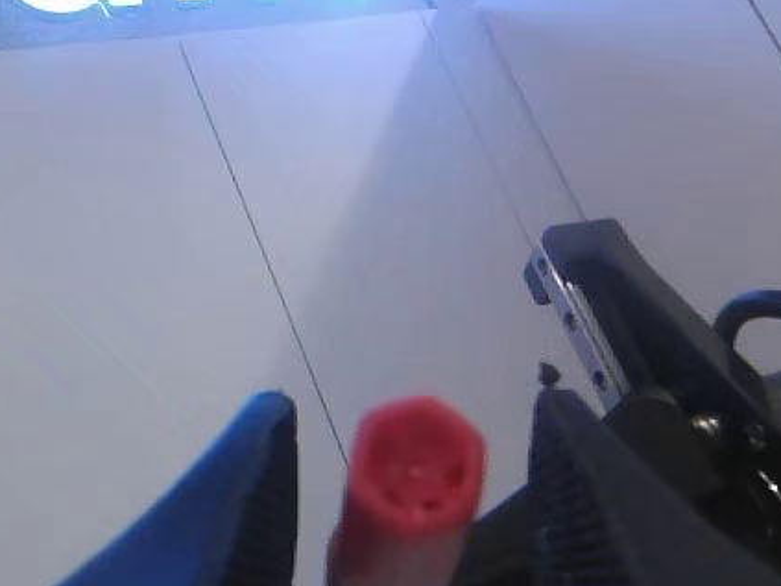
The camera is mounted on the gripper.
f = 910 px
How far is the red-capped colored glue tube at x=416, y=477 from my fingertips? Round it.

4cm.

